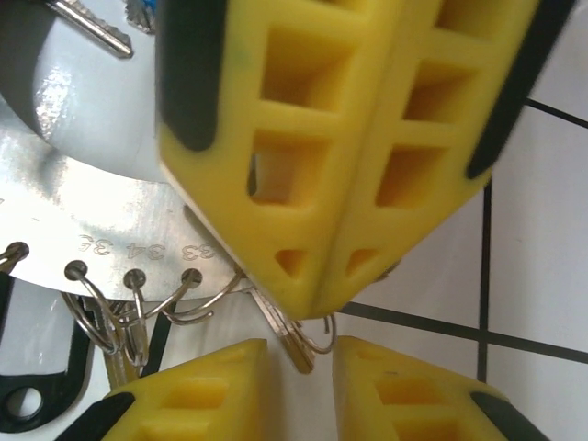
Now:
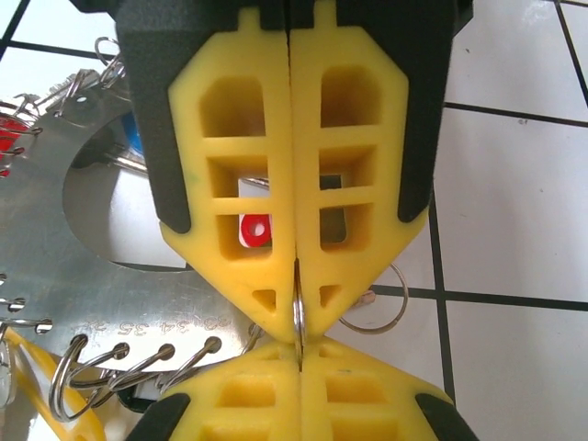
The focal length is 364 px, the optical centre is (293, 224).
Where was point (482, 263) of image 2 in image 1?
[532, 302]
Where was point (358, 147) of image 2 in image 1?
moved
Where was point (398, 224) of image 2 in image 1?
moved
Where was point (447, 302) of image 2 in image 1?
[490, 346]
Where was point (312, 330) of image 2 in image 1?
moved
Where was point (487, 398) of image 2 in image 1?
out of view
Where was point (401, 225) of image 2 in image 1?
moved
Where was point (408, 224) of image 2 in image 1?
moved
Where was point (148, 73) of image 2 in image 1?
out of view
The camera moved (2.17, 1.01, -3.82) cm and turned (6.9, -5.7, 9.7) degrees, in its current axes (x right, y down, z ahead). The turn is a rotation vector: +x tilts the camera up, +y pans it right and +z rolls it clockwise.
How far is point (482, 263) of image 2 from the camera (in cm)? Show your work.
Same point in image 1: (532, 302)
Lens distortion: small
With the camera's turn undone = (532, 302) rotated by (-6.9, 5.7, -9.7) degrees = (611, 307)
Parallax in x = 611 − 482 = 129 px
Pixels from centre = 611 − 293 = 318 px
Depth = (focal length × move right − pixels from centre × move ahead) / parallax = (364 × 2.17 − 318 × (-3.82)) / 129 = (789.88 − (-1214.76)) / 129 = 2004.64 / 129 = 15.5 cm
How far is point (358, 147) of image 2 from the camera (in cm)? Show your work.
Same point in image 1: it moved, so can't triangulate
Estimated depth ≈ 6.3 cm
